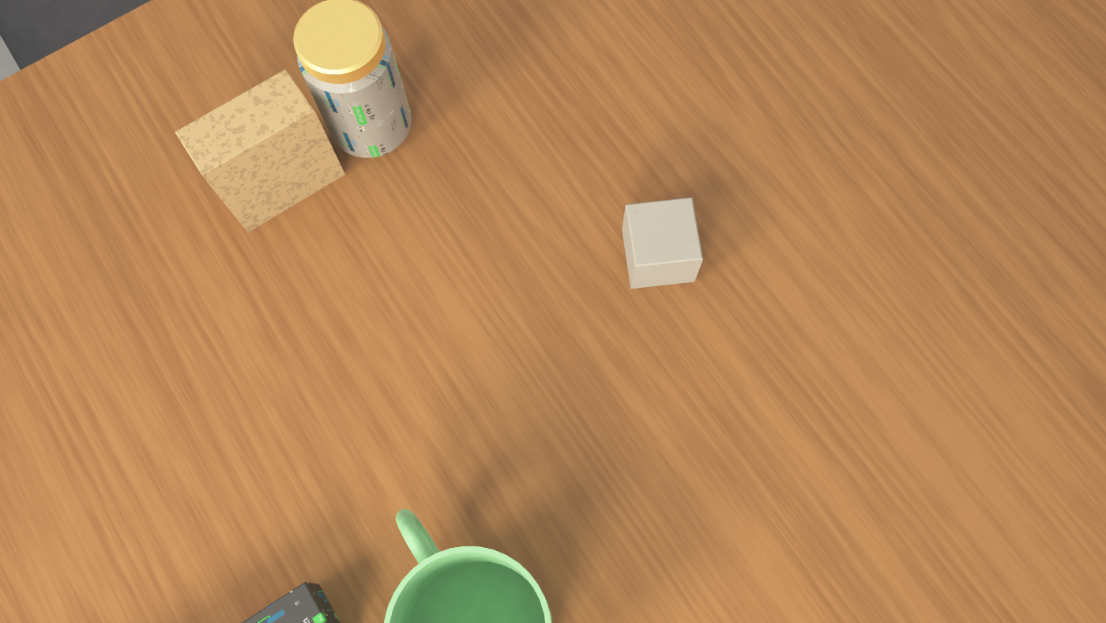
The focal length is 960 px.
- Estimate how far from the lens the block @ column 661, row 243 is.
- 24.6 inches
- Estimate how far from the lens the jar @ column 353, row 77 is.
- 23.4 inches
- Estimate how far from the lens pixel column 147, row 534 is.
- 24.1 inches
- Estimate how far from the lens pixel column 495, row 359 is.
- 25.5 inches
- Estimate how far from the lens the mug @ column 462, row 584 is.
- 23.5 inches
- Estimate how far from the lens the box @ column 262, row 150 is.
- 23.9 inches
- I want to know how far pixel column 270, row 108 is from the camera.
- 23.8 inches
- Please tell me the depth of pixel column 302, row 186 as seen from the camera.
- 26.4 inches
